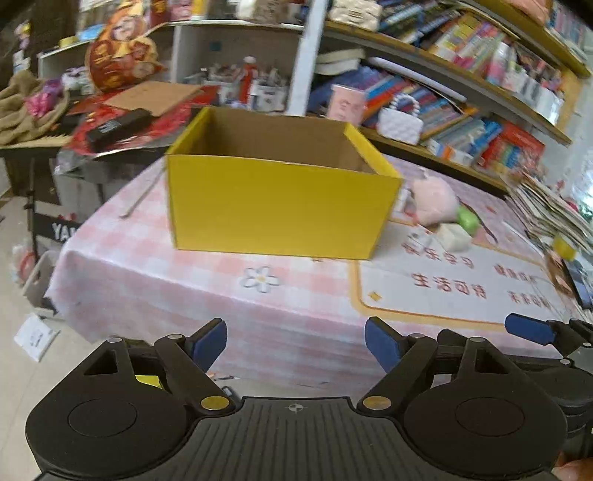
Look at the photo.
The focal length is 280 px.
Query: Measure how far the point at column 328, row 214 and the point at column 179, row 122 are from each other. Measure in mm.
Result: 484 millimeters
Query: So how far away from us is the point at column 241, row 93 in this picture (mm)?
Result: 674 millimeters
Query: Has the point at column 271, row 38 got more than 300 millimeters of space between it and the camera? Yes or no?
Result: yes
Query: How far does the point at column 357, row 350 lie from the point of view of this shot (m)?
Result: 0.289 meters
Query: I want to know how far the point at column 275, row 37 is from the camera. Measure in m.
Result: 0.774 meters
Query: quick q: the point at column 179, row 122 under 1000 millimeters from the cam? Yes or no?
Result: yes
